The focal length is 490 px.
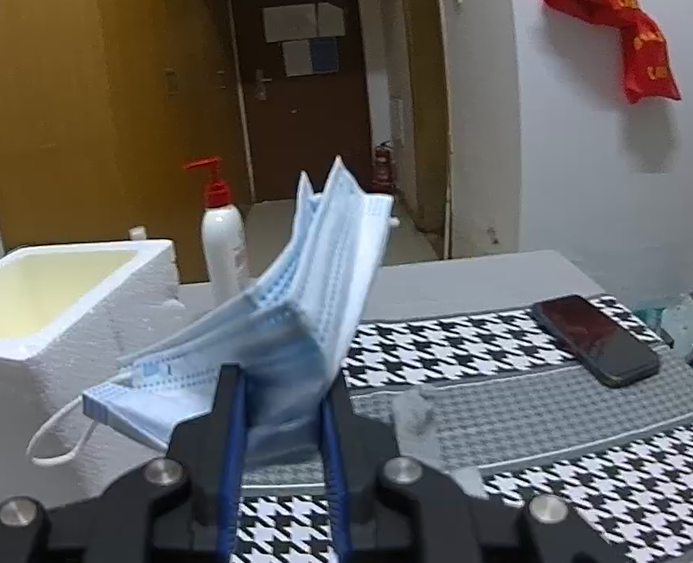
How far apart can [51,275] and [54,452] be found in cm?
19.7

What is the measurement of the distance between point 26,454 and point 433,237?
284.3 cm

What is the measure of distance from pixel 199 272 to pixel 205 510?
92.76 inches

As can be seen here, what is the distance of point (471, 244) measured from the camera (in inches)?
79.62

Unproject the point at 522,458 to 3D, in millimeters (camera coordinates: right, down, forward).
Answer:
(138, 136, 338)

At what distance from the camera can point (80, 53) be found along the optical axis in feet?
4.131

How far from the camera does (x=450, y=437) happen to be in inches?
14.59

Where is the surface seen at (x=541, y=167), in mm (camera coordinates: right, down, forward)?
(616, -343, 1392)

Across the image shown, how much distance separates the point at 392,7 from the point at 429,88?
31.22 inches

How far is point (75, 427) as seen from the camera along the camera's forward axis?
8.91 inches

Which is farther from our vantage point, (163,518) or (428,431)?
(428,431)

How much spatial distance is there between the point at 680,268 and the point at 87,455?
1977 mm

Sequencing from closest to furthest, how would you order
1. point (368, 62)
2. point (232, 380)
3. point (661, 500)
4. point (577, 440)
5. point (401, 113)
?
point (232, 380) < point (661, 500) < point (577, 440) < point (401, 113) < point (368, 62)

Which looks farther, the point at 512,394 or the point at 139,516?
the point at 512,394

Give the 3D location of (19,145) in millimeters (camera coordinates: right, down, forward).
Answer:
(-1137, -474, 1361)

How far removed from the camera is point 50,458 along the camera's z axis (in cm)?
22.0

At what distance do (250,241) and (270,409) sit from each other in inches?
123.68

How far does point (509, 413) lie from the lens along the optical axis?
0.387m

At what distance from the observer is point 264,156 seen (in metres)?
3.930

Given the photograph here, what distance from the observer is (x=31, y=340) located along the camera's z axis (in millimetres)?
213

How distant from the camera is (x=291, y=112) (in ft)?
12.456

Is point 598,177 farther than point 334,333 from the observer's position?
Yes

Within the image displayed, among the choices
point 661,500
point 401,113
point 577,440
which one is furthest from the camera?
point 401,113
